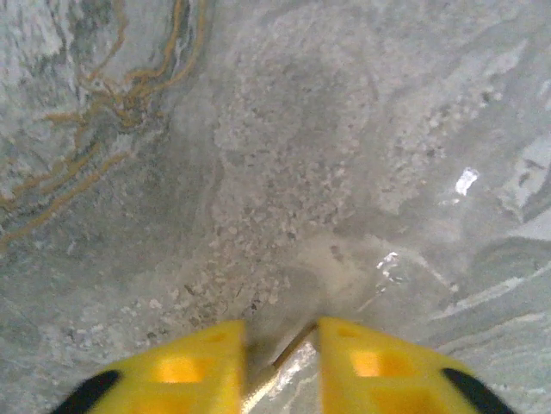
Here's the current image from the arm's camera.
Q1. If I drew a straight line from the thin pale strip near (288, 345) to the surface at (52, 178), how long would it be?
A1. 0.076 m.

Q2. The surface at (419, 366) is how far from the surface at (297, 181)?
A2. 0.047 m.

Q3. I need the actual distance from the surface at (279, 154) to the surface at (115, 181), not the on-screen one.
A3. 0.041 m.

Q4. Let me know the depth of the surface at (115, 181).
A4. 0.082 m.

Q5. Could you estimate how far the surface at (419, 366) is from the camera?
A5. 0.065 m.

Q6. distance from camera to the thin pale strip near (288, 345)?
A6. 0.095 m.

